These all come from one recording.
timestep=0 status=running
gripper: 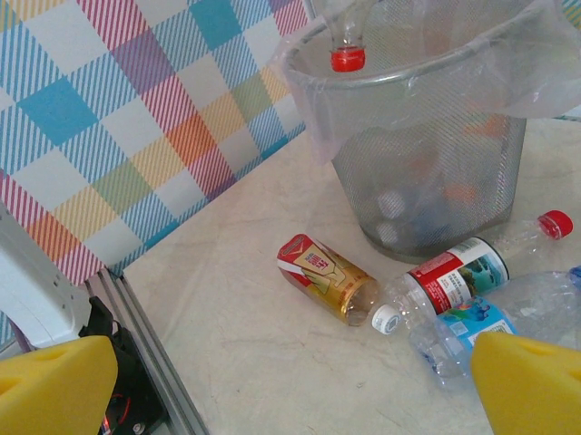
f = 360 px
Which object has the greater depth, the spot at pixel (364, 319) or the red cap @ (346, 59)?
the spot at pixel (364, 319)

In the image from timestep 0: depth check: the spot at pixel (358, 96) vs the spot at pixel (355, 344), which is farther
the spot at pixel (355, 344)

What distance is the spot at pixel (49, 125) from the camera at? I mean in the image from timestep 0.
0.61 m

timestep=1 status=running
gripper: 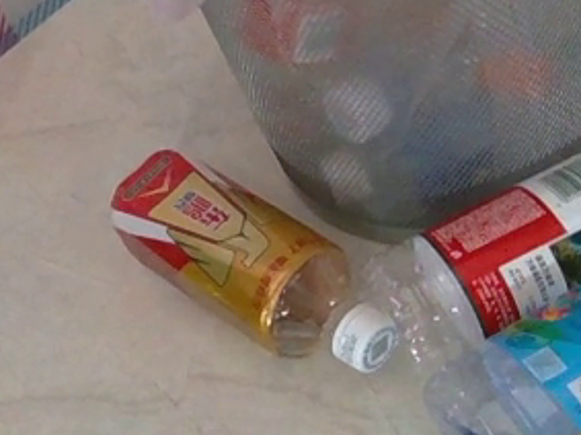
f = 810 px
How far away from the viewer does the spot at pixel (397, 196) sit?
0.45 m

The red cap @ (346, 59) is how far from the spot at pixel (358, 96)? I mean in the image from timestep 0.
0.04 m

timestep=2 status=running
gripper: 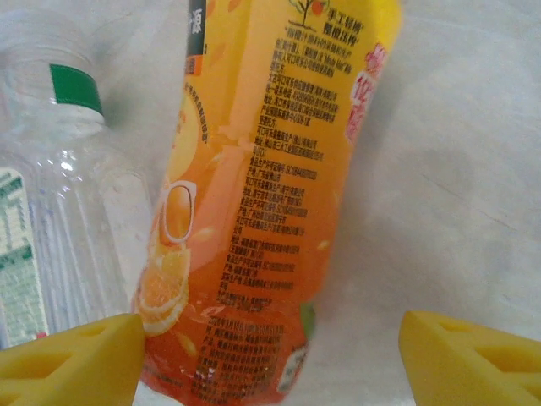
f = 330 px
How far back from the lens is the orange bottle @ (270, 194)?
0.08 m

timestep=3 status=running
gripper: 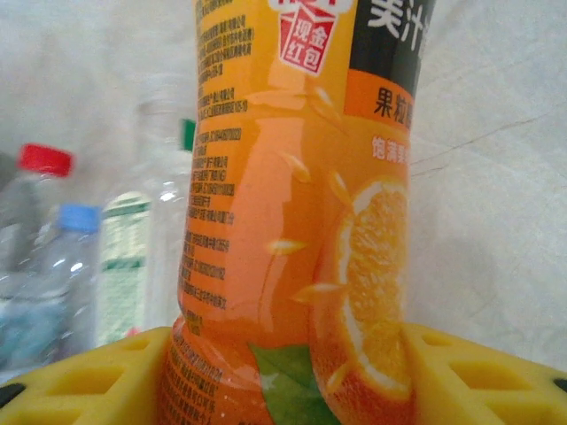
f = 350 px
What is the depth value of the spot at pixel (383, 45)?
0.07 m

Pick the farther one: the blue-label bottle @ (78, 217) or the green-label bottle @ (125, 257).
the blue-label bottle

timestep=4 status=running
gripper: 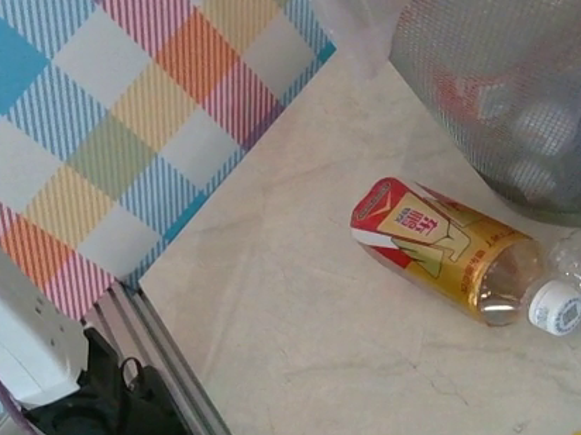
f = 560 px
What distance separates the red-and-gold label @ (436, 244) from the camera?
0.38 m

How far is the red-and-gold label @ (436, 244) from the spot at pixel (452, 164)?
0.16 m

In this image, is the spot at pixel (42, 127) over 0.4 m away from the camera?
yep

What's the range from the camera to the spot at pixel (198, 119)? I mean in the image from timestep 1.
0.60 m

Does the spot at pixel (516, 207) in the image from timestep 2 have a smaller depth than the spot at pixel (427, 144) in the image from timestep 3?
yep

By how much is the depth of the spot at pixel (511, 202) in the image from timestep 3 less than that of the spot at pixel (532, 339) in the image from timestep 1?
0.20 m

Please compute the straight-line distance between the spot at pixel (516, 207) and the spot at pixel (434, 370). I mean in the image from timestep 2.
0.07 m

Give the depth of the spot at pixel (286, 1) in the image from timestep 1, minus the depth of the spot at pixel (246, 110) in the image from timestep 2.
0.28 m

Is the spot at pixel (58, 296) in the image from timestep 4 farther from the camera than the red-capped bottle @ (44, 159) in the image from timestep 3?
yep

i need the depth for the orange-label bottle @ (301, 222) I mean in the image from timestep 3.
0.06 m

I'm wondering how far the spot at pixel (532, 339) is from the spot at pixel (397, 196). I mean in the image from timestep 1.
0.12 m

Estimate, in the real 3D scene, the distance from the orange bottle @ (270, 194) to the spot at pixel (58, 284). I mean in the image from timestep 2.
0.09 m

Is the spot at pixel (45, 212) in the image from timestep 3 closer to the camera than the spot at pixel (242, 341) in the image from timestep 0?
yep

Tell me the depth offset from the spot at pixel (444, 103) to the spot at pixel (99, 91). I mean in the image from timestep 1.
0.25 m

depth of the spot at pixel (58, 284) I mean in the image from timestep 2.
0.12 m

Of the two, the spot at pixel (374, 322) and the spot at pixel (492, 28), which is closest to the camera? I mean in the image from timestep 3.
the spot at pixel (374, 322)

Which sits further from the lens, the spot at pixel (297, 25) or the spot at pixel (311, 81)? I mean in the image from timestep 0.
the spot at pixel (297, 25)

